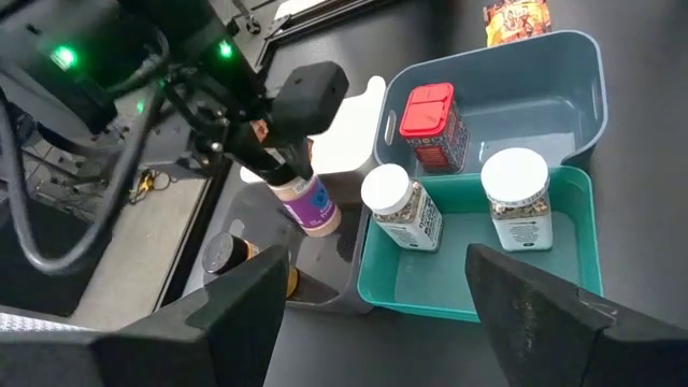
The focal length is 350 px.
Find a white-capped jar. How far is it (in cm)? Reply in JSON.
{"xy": [514, 175], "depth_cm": 25.3}
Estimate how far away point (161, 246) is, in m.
2.134
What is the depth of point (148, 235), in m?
2.265
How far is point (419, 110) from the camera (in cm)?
36.1
